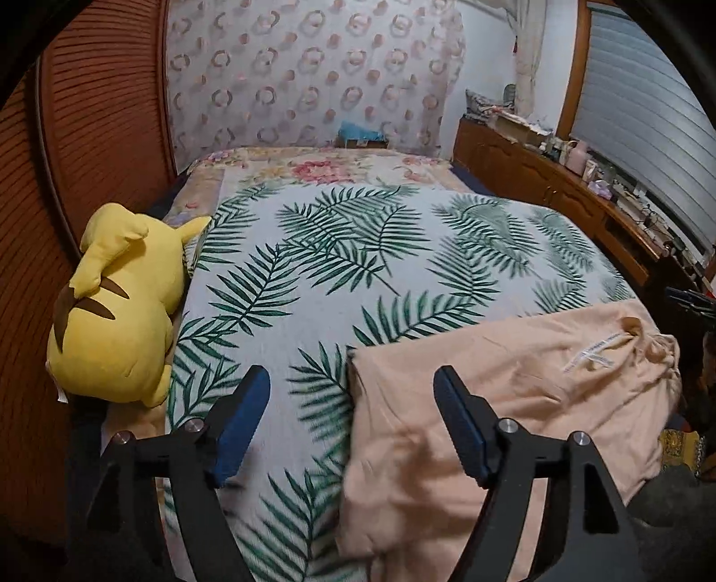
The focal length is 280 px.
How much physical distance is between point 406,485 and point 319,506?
51 mm

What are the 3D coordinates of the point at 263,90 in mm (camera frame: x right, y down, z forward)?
(-616, -1476, 1450)

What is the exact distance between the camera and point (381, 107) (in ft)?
5.64

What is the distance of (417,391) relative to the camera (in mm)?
140

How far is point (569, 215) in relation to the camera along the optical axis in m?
1.13

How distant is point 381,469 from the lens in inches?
4.43

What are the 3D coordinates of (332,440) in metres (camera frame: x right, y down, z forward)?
(-0.011, 0.081, 0.147)

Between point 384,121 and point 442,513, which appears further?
point 384,121

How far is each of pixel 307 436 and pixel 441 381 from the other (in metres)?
0.09

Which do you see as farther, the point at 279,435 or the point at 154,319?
the point at 154,319

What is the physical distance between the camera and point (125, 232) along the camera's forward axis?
0.34m

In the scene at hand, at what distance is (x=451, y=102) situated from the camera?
69.34 inches

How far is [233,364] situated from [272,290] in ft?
0.24

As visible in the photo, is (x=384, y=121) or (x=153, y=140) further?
(x=384, y=121)

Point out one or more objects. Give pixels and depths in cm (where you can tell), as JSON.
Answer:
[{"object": "peach-coloured cotton garment", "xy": [505, 394], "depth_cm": 14.5}, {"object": "slatted wooden wardrobe door", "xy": [89, 134]}]

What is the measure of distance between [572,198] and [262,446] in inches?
67.84

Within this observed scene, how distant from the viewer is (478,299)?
9.41 inches

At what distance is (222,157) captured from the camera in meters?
1.10
